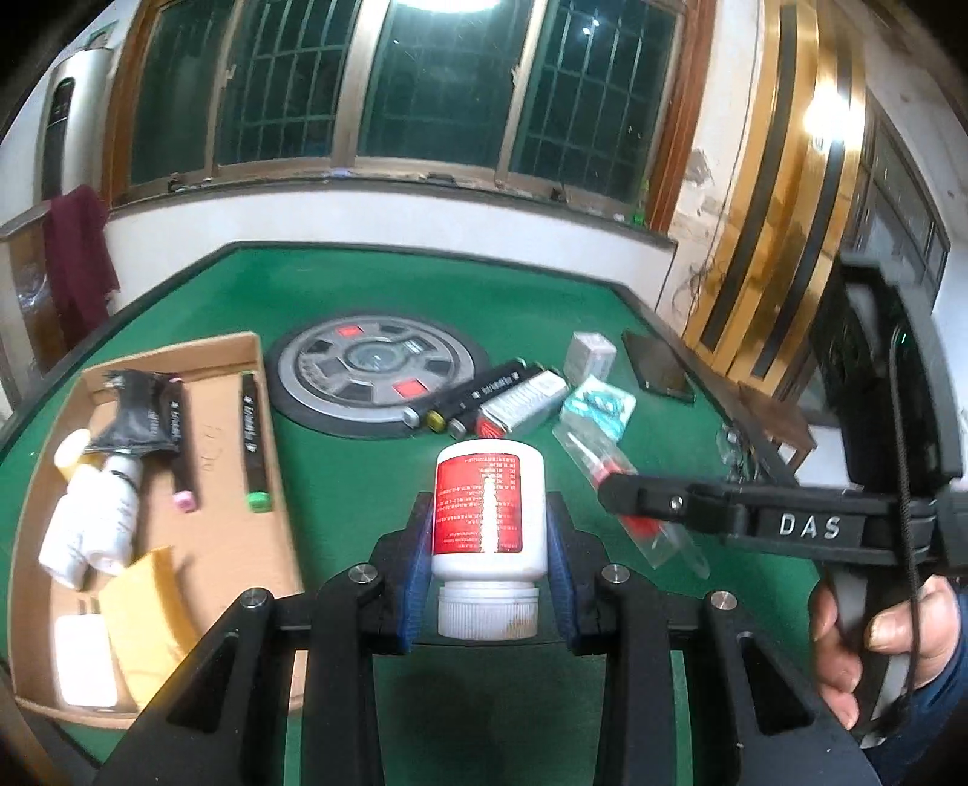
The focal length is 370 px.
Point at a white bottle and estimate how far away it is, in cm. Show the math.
Position in the image: (489, 490)
Endpoints: (432, 539), (546, 539)
Size in the image = 546 - 432 = 114 px
True size ≈ 3.3 cm
Distance from the camera = focal length · true size / size in the image = 370 · 3.3 / 114 = 10.7 cm
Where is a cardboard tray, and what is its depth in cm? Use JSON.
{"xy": [227, 549], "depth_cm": 16.0}
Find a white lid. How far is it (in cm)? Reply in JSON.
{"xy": [472, 609], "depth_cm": 9.0}
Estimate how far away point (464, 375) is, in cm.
34.1
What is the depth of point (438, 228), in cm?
117.6
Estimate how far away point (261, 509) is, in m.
0.185
